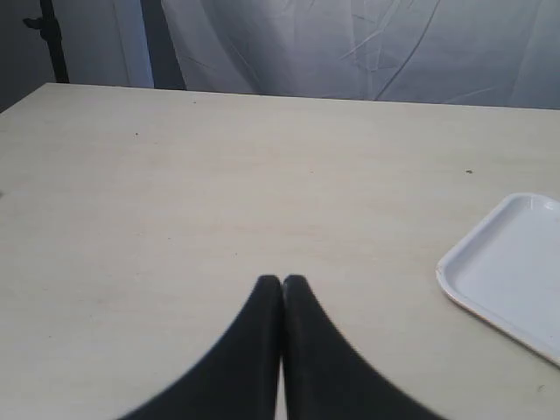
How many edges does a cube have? Twelve edges
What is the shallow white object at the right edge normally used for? It is normally used for holding or carrying things.
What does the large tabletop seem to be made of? Light-coloured wood or wood laminate
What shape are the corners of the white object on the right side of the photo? Its visible corners are rounded.
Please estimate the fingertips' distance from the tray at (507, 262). About 12.5 in from the tray at (507, 262).
